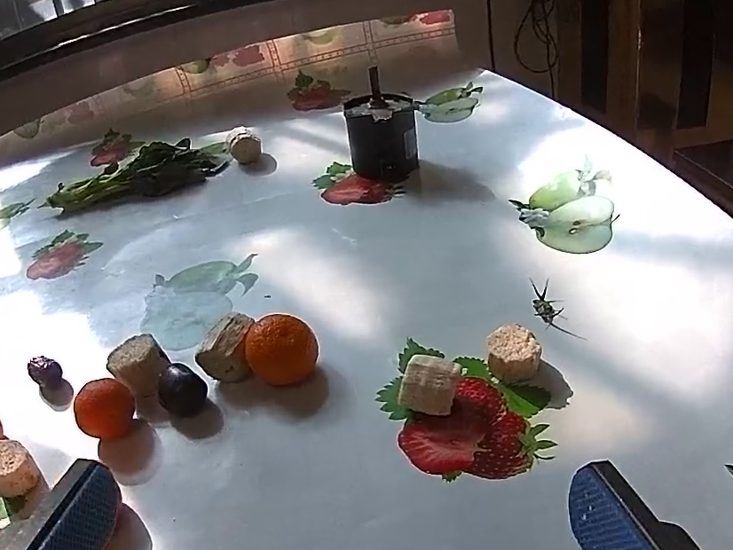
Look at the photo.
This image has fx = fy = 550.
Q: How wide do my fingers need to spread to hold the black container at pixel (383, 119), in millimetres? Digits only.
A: 54
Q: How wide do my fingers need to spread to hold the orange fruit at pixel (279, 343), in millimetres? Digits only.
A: 36
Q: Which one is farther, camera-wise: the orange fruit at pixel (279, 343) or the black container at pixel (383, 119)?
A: black container
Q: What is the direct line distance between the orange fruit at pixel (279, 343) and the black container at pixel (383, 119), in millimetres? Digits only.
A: 234
